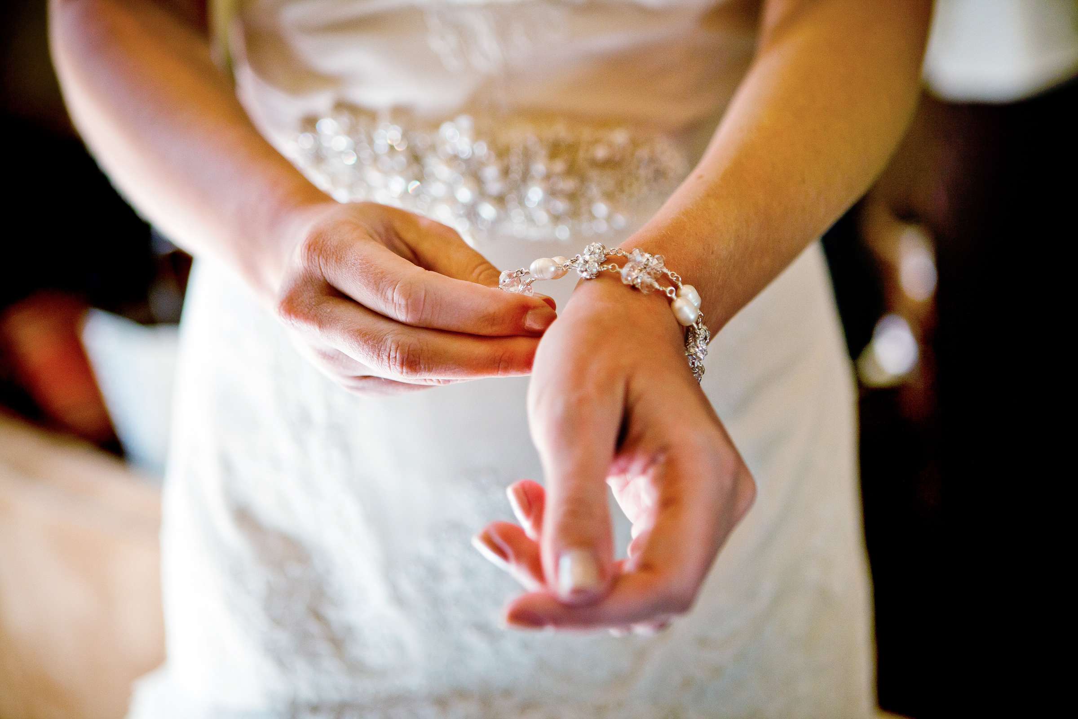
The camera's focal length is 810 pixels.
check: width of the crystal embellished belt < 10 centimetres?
yep
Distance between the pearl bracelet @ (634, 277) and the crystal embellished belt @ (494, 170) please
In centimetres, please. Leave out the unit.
16.7
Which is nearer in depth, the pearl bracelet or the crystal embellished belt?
pearl bracelet
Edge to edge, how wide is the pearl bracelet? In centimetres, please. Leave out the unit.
1.3
